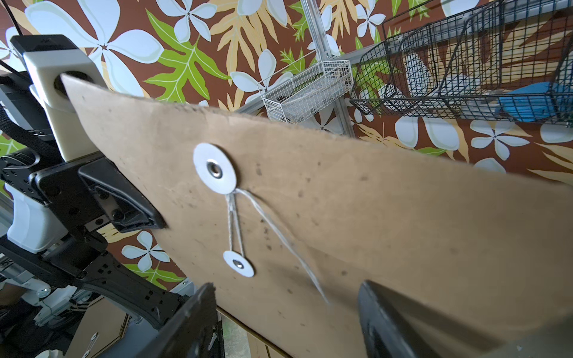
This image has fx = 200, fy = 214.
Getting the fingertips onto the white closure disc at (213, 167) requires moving 3 cm to the left, 5 cm up and 2 cm forward.
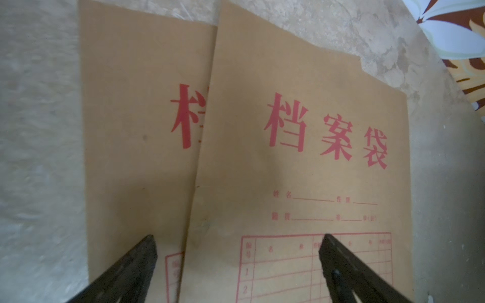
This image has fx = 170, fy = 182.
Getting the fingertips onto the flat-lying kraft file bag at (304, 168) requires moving 5 cm to the right, 1 cm up and 6 cm forward.
